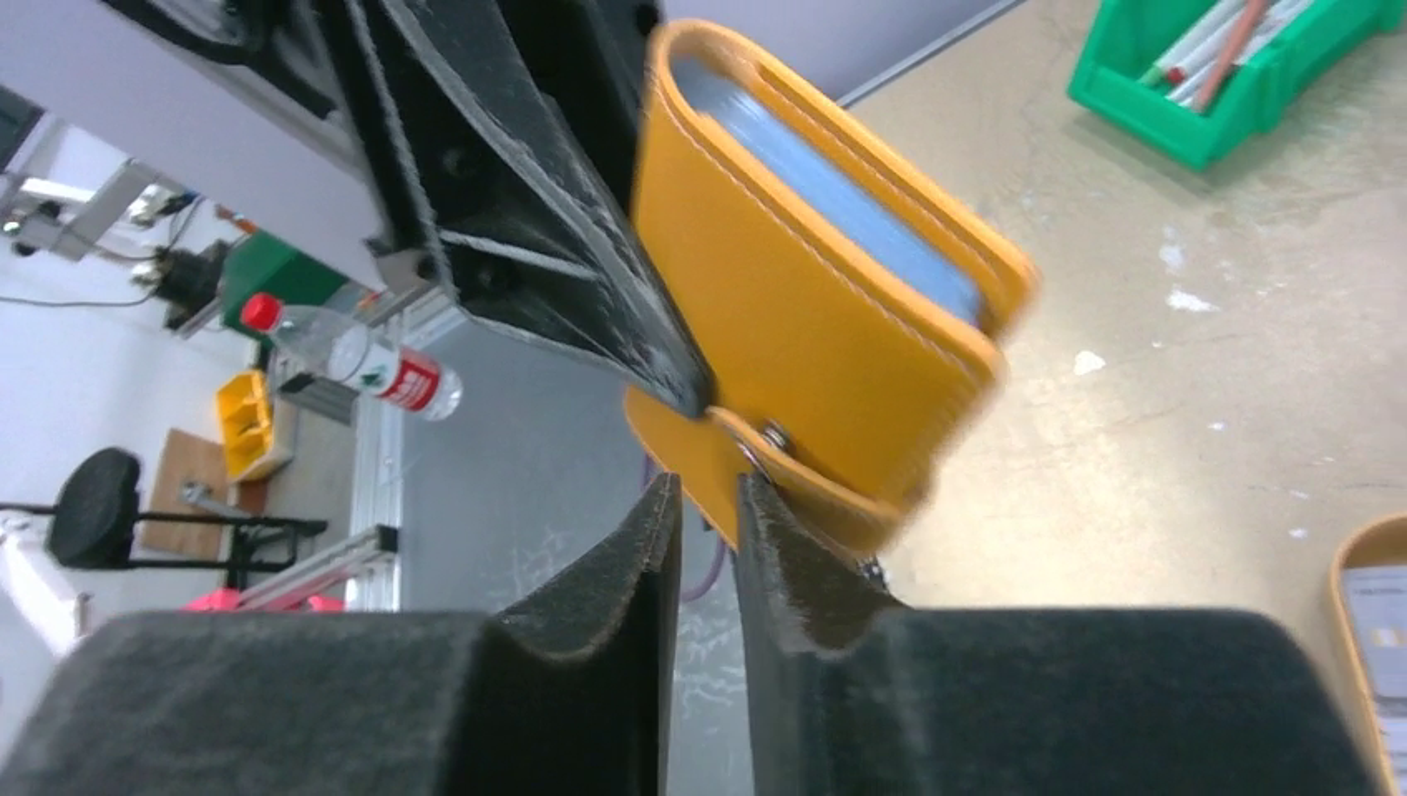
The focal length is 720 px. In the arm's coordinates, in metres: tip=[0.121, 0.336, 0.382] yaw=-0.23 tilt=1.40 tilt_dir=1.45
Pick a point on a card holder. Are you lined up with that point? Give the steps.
Card holder: pixel (851, 357)
Spot straight below the gripper: (723, 491)
Gap right in the picture ≈ 0.044 m
Gap up in the picture ≈ 0.001 m
Picture right, in the arm's axes = (cos(yaw), sin(yaw)) = (cos(-0.23), sin(-0.23)) = (0.974, -0.228)
Picture up, in the arm's axes = (-sin(yaw), cos(yaw)) = (0.228, 0.974)
Move = gap right * picture right + gap up * picture up = 0.044 * (0.974, -0.228) + 0.001 * (0.228, 0.974) = (0.043, -0.009) m
Goal = tip + move = (0.121, 0.336) + (0.043, -0.009) = (0.164, 0.327) m
Distance to move = sqrt(0.043^2 + (-0.009)^2) = 0.044 m
Lined up (within 0.02 m)? 0.044 >= 0.02, so no
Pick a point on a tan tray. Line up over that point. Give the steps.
Tan tray: pixel (1369, 554)
Spot straight below the gripper: (723, 491)
Gap right in the picture ≈ 0.171 m
Gap up in the picture ≈ 0.042 m (as if seen from straight overhead; perspective puts the point's pixel below the landing spot)
Picture right, in the arm's axes = (cos(yaw), sin(yaw)) = (cos(-0.23), sin(-0.23)) = (0.974, -0.228)
Picture up, in the arm's axes = (-sin(yaw), cos(yaw)) = (0.228, 0.974)
Move = gap right * picture right + gap up * picture up = 0.171 * (0.974, -0.228) + 0.042 * (0.228, 0.974) = (0.176, 0.002) m
Goal = tip + move = (0.121, 0.336) + (0.176, 0.002) = (0.297, 0.338) m
Distance to move = sqrt(0.176^2 + 0.002^2) = 0.176 m
Lined up before the move (within 0.02 m)? 0.176 >= 0.02, so no
